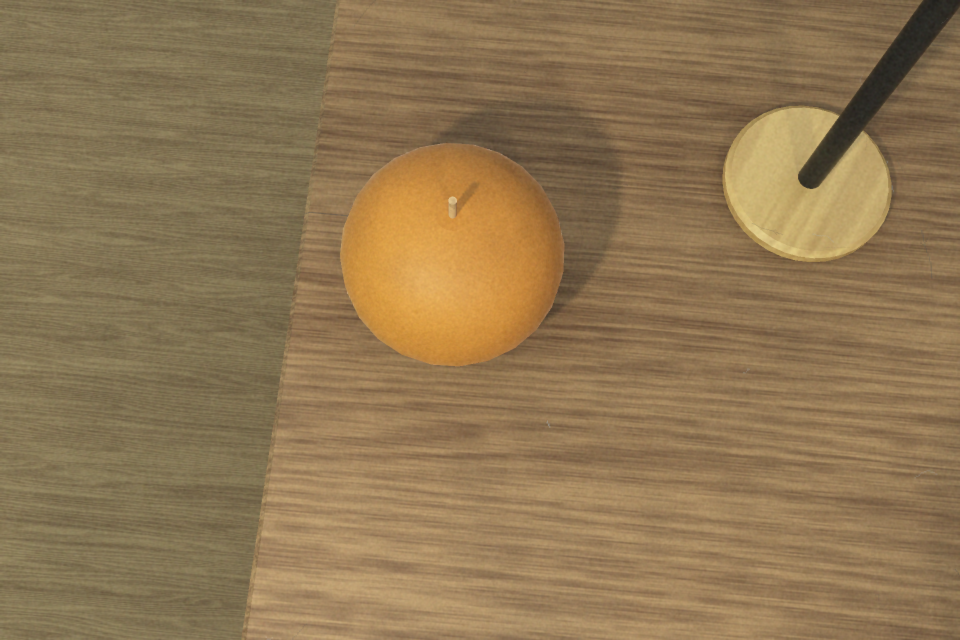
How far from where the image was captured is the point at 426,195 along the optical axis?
0.317m

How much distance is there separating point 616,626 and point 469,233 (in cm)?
13.9

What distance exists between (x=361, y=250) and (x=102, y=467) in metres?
0.774

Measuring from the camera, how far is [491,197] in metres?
0.318

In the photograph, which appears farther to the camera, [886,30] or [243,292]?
[243,292]

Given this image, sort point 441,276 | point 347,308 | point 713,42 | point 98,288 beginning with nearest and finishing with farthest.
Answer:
point 441,276
point 347,308
point 713,42
point 98,288

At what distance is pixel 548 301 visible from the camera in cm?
33.5

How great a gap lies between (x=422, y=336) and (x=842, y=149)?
158mm

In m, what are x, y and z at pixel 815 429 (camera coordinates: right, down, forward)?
(0.118, 0.038, 0.367)

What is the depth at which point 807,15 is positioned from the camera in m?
0.418

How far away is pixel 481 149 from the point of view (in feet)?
1.098

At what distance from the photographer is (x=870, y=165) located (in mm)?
389

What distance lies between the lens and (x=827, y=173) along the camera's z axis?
0.374m

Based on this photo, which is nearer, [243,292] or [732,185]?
[732,185]

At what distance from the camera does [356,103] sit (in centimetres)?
40.1

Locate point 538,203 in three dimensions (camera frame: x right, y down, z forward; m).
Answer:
(0.018, -0.036, 0.328)

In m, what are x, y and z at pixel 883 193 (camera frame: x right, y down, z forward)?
(0.149, -0.047, 0.386)

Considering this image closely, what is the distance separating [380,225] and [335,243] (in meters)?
0.069

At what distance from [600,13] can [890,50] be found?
0.139 metres

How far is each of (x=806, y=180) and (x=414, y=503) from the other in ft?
0.600

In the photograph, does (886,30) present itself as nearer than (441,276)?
No

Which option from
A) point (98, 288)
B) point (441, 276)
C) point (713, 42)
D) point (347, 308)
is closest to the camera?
point (441, 276)

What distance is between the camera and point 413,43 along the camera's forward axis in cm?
40.9
